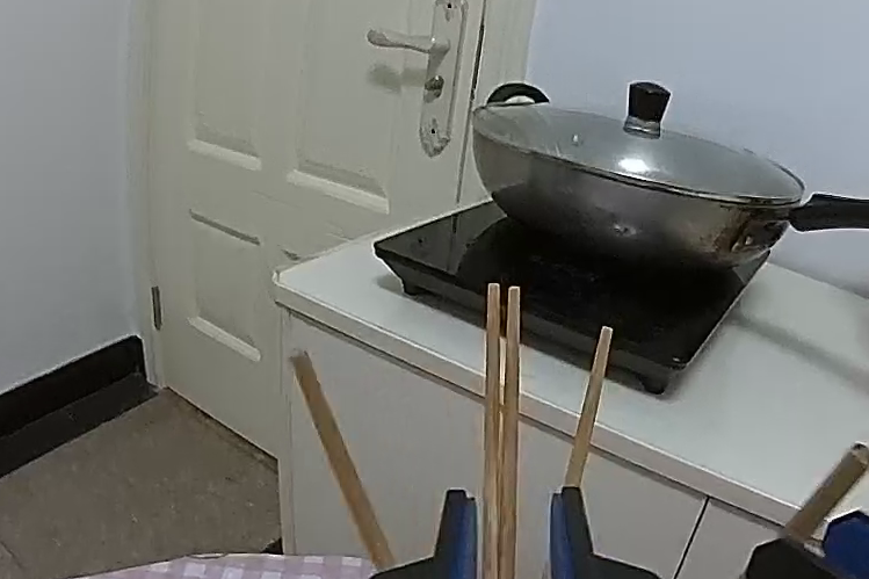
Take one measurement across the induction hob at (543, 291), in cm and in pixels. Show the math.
Actual span ≈ 27.8 cm
Edge pixels: (377, 256), (714, 328)
Apparent span = √((714 - 377)² + (328 - 256)²) = 345 px
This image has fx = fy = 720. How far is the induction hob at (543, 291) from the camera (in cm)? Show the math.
Depth = focal length × actual span / apparent span = 720 × 27.8 / 345 = 58.0 cm
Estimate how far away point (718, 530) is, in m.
0.460
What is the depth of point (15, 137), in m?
1.186
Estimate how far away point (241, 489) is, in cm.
143.3
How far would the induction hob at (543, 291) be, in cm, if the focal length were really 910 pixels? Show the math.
Depth = focal length × actual span / apparent span = 910 × 27.8 / 345 = 73.3 cm
